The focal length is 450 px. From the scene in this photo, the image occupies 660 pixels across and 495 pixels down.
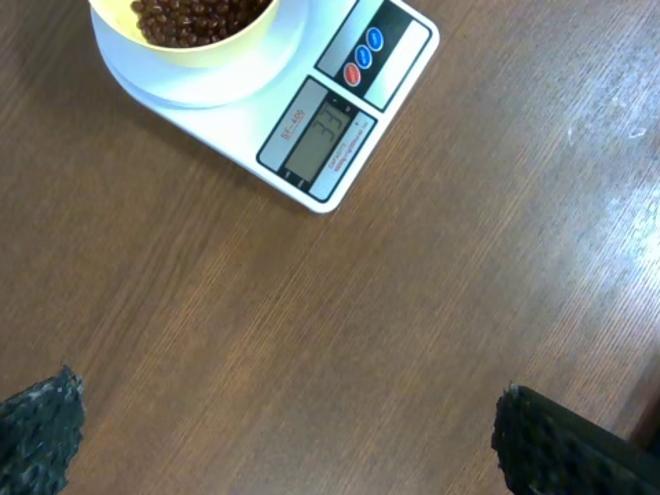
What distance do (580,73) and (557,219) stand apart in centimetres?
10.6

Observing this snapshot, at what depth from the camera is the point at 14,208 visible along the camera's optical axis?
0.987 feet

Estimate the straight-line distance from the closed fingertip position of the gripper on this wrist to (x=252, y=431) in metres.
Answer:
0.225

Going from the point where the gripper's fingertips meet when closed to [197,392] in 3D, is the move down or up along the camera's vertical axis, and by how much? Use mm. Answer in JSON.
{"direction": "down", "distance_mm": 65}

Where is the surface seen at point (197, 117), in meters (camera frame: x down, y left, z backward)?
(-0.085, 0.087, -0.287)

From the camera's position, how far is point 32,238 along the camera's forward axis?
11.80 inches

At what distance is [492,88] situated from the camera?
32.3cm

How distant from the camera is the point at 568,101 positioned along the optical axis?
1.064 ft

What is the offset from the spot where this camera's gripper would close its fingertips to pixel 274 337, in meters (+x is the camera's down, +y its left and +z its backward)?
(0.027, 0.030, -0.207)

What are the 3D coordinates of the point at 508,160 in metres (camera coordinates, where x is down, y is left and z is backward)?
(-0.061, -0.123, -0.319)

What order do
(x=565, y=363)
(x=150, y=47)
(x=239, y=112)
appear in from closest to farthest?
(x=150, y=47)
(x=239, y=112)
(x=565, y=363)

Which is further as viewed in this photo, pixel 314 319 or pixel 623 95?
pixel 623 95

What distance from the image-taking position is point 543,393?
0.307 m

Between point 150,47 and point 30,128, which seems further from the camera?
point 30,128

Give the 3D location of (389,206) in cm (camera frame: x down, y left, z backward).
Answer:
(-2.8, -4.0, -31.3)

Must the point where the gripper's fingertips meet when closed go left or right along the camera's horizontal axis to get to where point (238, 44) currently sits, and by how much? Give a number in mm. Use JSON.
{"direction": "left", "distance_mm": 43}

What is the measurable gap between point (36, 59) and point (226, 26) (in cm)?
15.4

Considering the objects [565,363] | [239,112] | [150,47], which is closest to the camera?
[150,47]

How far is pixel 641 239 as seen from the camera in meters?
0.319

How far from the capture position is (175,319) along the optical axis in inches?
11.80

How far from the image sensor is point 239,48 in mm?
258

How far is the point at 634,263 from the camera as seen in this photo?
12.48 inches

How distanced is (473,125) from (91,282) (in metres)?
0.289

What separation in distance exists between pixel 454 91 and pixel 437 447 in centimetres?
24.4

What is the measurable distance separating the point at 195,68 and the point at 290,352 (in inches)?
7.63

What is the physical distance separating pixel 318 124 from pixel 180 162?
0.101 metres
